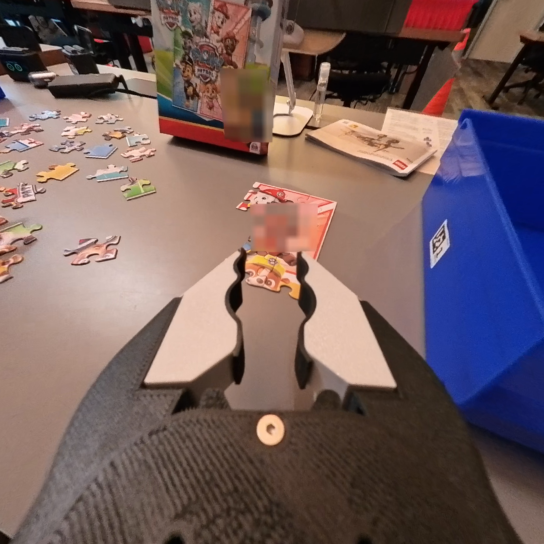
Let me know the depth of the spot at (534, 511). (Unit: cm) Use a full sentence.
The camera sees the spot at (534, 511) at a depth of 12.7 cm.
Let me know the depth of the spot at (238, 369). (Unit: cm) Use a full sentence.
The camera sees the spot at (238, 369) at a depth of 7.6 cm.
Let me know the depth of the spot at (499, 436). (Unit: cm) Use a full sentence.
The camera sees the spot at (499, 436) at a depth of 14.8 cm.
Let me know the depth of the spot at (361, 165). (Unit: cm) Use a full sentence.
The camera sees the spot at (361, 165) at a depth of 37.3 cm.
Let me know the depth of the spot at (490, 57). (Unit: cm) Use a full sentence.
The camera sees the spot at (490, 57) at a depth of 466.3 cm.
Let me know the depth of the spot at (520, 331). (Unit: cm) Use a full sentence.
The camera sees the spot at (520, 331) at a depth of 9.5 cm.
